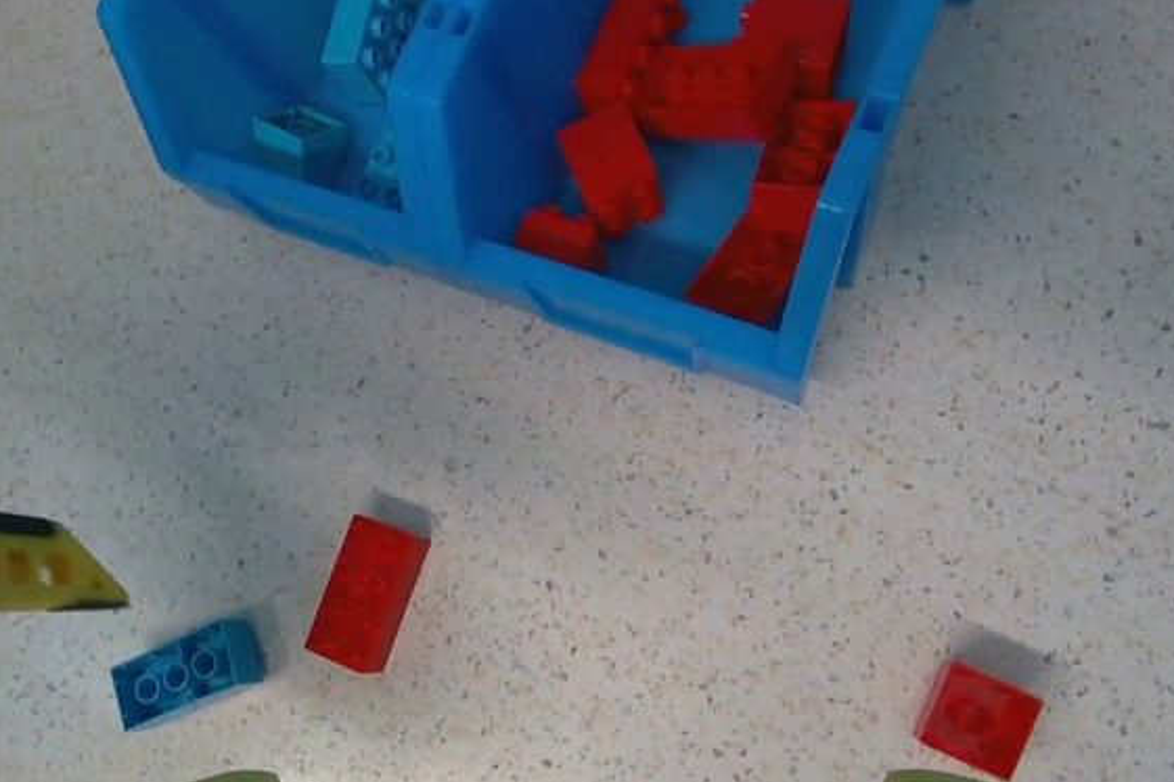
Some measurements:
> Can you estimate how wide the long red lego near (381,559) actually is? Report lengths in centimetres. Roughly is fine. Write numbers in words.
three centimetres
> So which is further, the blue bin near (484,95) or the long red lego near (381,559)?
the long red lego
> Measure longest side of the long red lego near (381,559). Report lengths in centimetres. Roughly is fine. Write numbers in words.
six centimetres
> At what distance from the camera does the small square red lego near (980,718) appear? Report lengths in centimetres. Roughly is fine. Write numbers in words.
twenty-nine centimetres
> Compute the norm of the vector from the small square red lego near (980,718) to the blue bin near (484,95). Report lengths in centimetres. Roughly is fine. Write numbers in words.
twenty-nine centimetres
